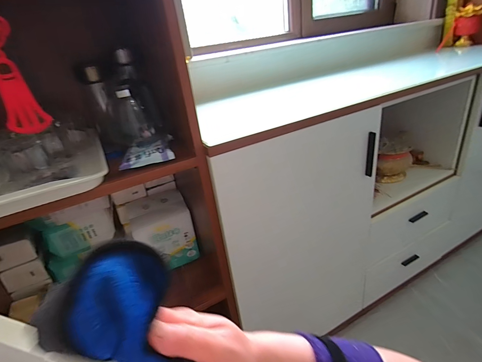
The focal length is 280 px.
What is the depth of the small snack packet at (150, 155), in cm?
55.5
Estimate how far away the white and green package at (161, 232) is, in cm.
78.2
